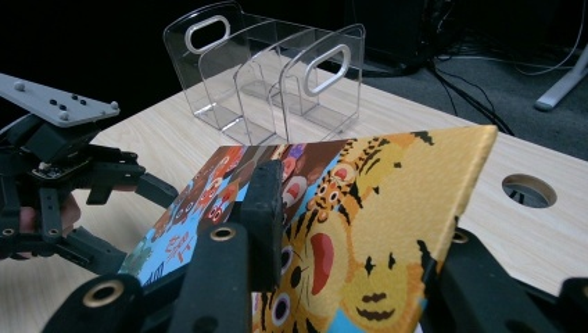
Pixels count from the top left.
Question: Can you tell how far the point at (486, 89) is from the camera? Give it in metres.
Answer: ~1.56 m

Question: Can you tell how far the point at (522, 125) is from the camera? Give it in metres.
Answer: ~1.33 m

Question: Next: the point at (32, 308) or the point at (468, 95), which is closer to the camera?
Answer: The point at (32, 308)

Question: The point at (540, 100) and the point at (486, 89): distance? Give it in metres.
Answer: ~0.25 m

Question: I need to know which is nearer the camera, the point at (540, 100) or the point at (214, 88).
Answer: The point at (214, 88)

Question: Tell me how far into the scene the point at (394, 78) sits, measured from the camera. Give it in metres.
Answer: ~1.74 m

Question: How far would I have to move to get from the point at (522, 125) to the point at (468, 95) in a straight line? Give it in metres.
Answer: ~0.30 m

